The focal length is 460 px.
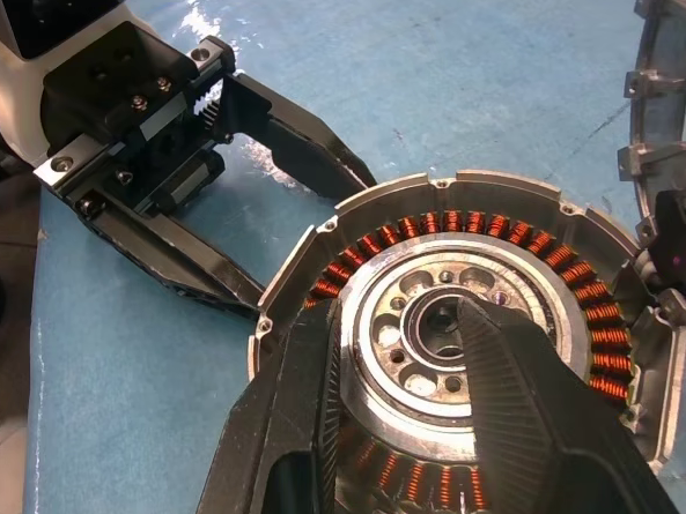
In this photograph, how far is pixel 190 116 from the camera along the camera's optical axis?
163 mm

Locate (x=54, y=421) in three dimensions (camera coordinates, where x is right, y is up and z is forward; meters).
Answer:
(-0.097, -0.055, 0.152)

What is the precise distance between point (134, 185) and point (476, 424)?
132mm

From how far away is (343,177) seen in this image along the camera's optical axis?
0.520 feet

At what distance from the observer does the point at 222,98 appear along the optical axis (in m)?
0.168

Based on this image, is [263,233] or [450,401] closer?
[450,401]

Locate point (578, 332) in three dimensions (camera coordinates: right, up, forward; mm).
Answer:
(54, -17, 104)

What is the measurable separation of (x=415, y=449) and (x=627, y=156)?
0.082 metres

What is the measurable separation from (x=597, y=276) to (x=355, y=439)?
0.235ft

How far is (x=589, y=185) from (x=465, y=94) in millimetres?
71

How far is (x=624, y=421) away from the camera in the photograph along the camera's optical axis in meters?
0.094

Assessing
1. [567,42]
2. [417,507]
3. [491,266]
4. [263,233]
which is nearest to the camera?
[417,507]

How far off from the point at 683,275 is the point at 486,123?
4.57 inches

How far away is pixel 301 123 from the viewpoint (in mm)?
162

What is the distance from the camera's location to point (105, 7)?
0.145 m

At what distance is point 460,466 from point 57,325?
0.160m

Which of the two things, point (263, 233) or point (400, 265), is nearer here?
point (400, 265)

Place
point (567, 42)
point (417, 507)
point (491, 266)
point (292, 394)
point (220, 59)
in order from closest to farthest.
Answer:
1. point (292, 394)
2. point (417, 507)
3. point (491, 266)
4. point (220, 59)
5. point (567, 42)

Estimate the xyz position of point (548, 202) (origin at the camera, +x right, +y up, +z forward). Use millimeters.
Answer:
(55, 14, 120)

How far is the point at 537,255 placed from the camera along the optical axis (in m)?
0.118

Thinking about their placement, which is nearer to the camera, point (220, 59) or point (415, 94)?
point (220, 59)

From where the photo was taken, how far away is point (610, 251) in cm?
11.2

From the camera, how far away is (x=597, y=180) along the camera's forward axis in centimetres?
16.0
